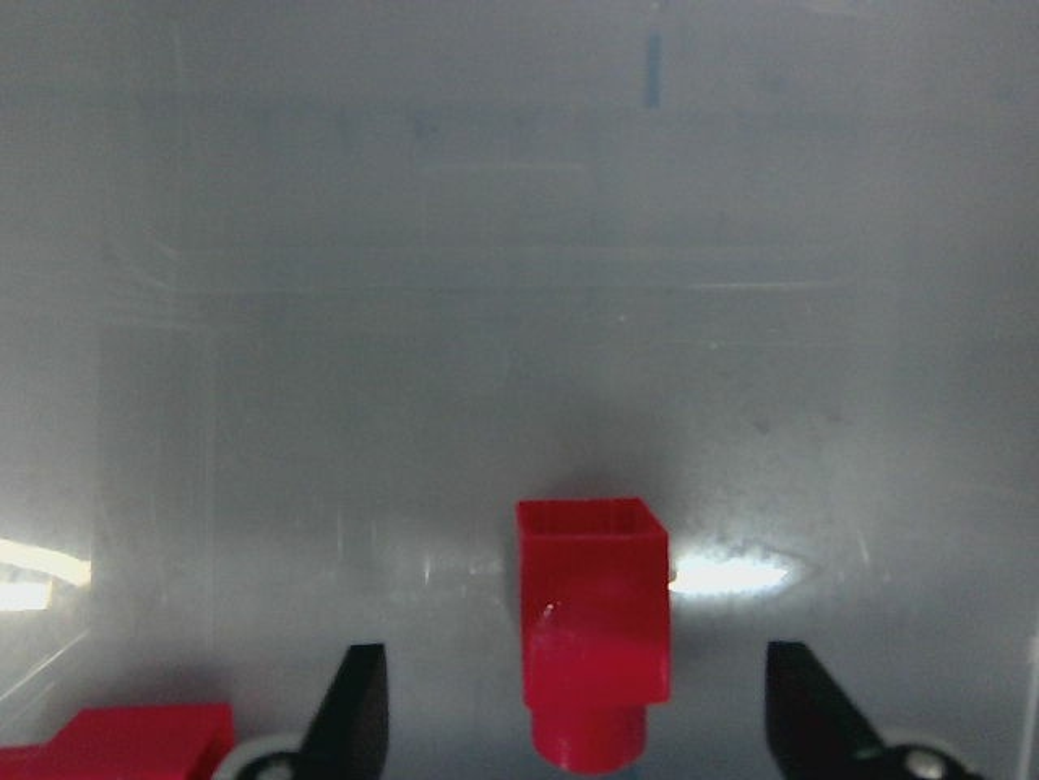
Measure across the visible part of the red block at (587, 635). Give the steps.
Actual span ≈ 3.0 cm
Opposite edges: (524, 638), (670, 632)
Span in pixels = √((670 − 524)² + (638 − 632)²) = 146 px
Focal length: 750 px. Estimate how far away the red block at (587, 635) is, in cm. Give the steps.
Depth = focal length × actual span ÷ span in pixels = 750 × 3.0 ÷ 146 = 15.4 cm
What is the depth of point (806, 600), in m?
0.20
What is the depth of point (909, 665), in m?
0.20
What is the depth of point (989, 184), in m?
0.19
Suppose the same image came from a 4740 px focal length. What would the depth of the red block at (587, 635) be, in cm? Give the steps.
Depth = focal length × actual span ÷ span in pixels = 4740 × 3.0 ÷ 146 = 97.4 cm
